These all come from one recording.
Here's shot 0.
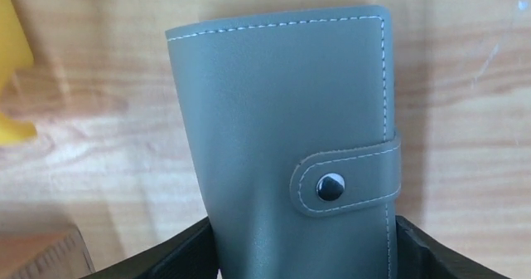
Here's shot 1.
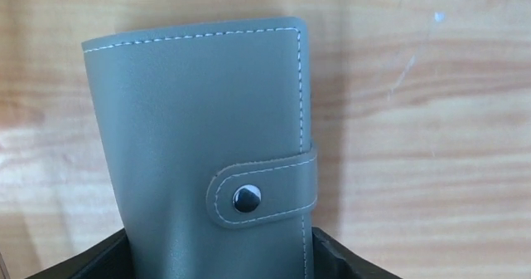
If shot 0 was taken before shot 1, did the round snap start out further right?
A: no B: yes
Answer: B
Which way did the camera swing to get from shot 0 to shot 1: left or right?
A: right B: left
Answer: A
